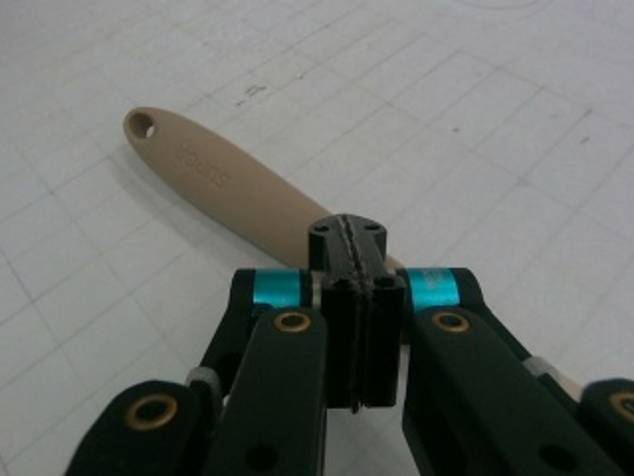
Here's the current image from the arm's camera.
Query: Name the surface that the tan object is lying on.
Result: A white surface with grid lines
Query: Between the spot at (x=359, y=54) and the spot at (x=84, y=288), which is nearer the lens?
Result: spot at (x=84, y=288)
Query: Which is nearer to the camera, would you say: the spot seen at (x=573, y=149) or the spot seen at (x=220, y=183)?
Result: spot seen at (x=220, y=183)
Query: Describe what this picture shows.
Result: A black robotic gripper with turquoise parts is in front of a tan utensil handle lying on a white surface marked with thin grid lines.
Query: how far away is the spot at (x=74, y=22) from the camera in this shot
Report lengths in millimetres. No need to be exact.
Result: 222
Query: What distance is there between the spot at (x=623, y=213) and the spot seen at (x=220, y=183) in millimetres? No need to be exact.
Result: 126
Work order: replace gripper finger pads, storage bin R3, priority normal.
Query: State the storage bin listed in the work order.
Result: The storage bin listed is R3.
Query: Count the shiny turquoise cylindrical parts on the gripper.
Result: Two
